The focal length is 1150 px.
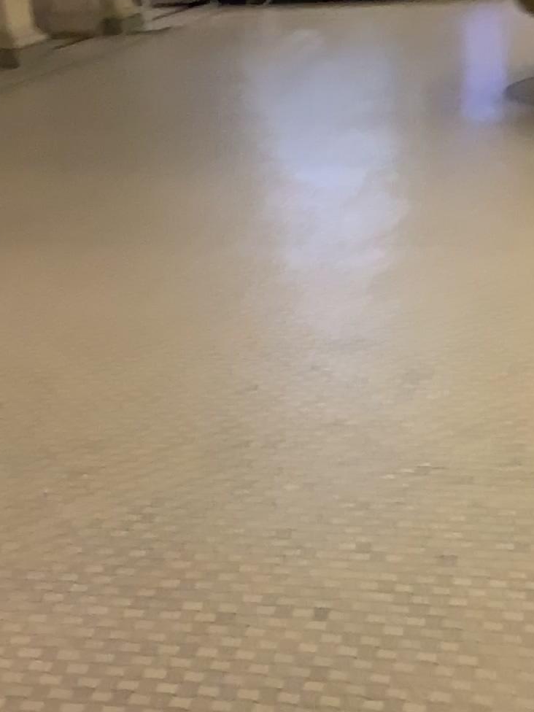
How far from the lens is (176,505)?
2840 mm

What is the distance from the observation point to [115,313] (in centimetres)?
424

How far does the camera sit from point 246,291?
4342 mm

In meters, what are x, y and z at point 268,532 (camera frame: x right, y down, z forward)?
(0.00, 0.41, 2.67)

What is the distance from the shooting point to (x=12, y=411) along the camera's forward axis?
3485mm

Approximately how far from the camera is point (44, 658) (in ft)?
7.49

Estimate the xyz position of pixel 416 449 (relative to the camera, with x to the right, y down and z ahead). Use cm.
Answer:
(39, 25, 301)

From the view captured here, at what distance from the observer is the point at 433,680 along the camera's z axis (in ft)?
6.89

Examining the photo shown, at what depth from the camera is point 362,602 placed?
2.36 metres

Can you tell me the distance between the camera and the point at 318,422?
10.6ft

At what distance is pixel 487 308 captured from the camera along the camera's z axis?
13.1 feet
